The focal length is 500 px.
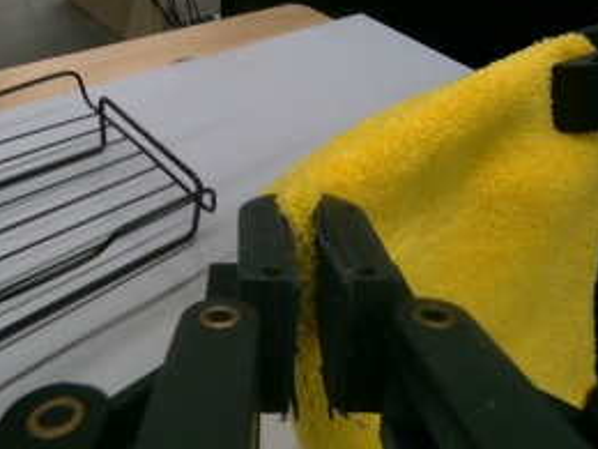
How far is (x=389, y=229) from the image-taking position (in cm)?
12.4

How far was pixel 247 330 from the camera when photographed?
0.067 m

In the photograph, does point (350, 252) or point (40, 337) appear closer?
point (350, 252)

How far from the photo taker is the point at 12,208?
0.945 ft

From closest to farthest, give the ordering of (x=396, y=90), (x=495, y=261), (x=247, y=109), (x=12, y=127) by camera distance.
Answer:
(x=495, y=261) → (x=12, y=127) → (x=247, y=109) → (x=396, y=90)

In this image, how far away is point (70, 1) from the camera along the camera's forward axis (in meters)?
1.861

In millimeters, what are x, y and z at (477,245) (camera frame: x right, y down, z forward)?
(52, 6, 153)

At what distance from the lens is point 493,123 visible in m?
0.152

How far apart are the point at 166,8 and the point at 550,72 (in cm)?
164.0

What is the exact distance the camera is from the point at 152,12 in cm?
155.3

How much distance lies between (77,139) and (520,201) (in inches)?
11.96

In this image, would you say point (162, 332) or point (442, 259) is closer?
point (442, 259)

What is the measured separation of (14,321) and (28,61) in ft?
5.163

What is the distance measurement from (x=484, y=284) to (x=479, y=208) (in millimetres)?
23

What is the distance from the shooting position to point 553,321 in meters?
0.170

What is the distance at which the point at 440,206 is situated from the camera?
14.2cm

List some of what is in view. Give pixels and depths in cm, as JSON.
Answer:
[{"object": "yellow cloth", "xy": [461, 210], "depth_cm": 14.9}]

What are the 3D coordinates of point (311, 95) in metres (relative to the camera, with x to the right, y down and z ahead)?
(0.011, -0.120, 0.463)
